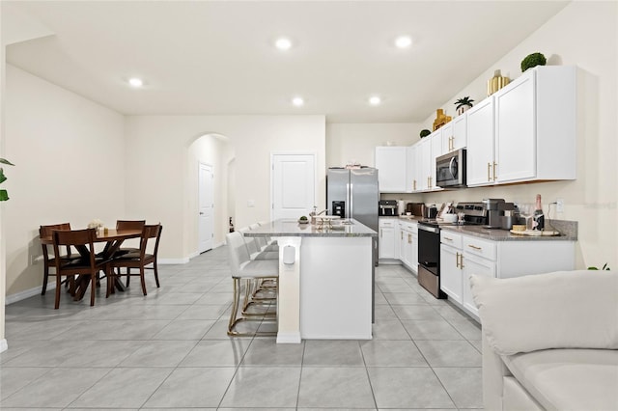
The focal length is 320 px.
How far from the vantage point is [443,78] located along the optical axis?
4.00m

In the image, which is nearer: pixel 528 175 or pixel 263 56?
pixel 528 175

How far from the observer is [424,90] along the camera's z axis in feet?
14.5

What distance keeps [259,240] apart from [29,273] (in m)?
2.82

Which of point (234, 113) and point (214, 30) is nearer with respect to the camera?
point (214, 30)

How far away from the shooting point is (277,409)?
5.72ft

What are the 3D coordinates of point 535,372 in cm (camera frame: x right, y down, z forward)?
(89, 66, 123)

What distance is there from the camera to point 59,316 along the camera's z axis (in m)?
3.21

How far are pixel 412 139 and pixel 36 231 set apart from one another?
20.3 ft

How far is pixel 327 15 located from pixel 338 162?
12.2ft

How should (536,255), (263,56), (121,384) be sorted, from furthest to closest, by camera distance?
(263,56) > (536,255) > (121,384)

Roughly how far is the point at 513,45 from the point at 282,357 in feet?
11.9

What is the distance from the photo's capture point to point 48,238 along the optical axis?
359cm

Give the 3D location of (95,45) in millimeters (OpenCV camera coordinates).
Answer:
(-2182, -1630, 3215)

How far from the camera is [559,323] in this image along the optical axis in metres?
1.36

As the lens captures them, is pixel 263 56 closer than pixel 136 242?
Yes

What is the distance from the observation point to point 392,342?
2578 millimetres

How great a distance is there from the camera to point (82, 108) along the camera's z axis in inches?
188

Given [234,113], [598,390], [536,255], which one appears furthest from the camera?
[234,113]

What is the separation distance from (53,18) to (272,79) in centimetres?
220

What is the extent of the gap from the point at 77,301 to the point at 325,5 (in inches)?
162

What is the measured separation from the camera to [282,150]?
5.71 metres

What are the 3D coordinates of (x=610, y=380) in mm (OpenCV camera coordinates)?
(1065, 619, 1112)
